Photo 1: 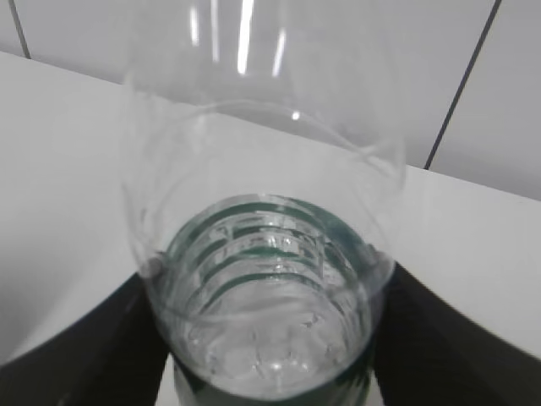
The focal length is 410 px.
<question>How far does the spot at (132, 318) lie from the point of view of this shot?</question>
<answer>Approximately 8.5cm</answer>
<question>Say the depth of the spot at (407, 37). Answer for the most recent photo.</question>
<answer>Approximately 30.1cm</answer>
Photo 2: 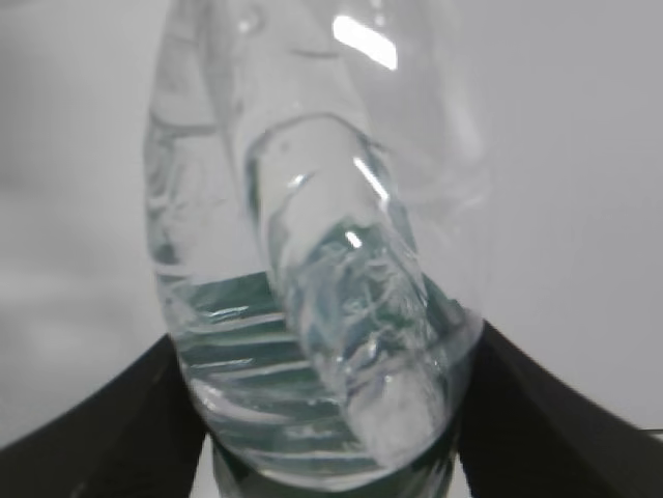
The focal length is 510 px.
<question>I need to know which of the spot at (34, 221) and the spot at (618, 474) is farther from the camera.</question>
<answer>The spot at (34, 221)</answer>
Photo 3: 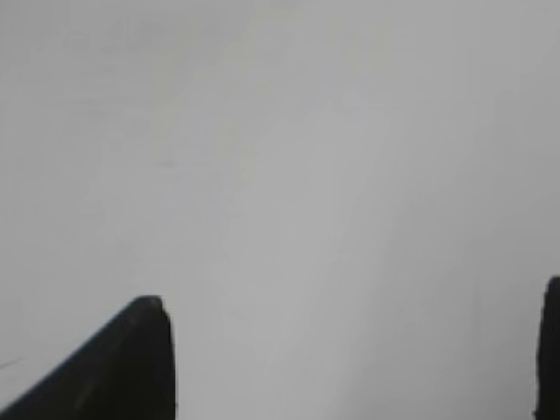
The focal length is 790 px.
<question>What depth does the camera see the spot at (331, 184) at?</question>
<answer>Approximately 40.5cm</answer>
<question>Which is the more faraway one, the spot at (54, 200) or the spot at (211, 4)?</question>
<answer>The spot at (211, 4)</answer>
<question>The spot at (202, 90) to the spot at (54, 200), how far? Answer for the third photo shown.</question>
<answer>Approximately 9.8cm</answer>
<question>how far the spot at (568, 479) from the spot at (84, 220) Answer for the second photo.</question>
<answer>Approximately 19.9cm</answer>
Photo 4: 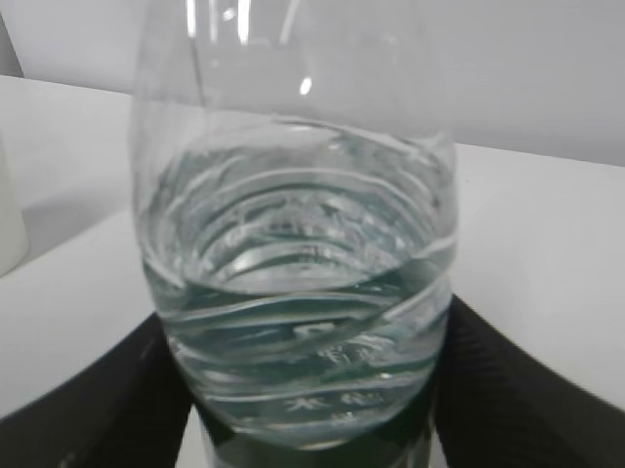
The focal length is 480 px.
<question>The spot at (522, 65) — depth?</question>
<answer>Approximately 32.5cm</answer>
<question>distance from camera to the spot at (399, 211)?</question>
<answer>Approximately 27.2cm</answer>
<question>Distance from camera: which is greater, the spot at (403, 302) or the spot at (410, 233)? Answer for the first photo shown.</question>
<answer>The spot at (410, 233)</answer>
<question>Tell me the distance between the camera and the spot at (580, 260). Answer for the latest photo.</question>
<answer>Approximately 22.7cm</answer>
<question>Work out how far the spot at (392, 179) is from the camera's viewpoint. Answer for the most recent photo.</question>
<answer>Approximately 30.2cm</answer>
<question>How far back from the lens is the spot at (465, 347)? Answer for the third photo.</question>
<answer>Approximately 35.2cm</answer>
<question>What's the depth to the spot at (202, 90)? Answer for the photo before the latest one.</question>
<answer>Approximately 44.6cm</answer>
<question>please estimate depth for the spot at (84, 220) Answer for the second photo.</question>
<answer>Approximately 20.9cm</answer>
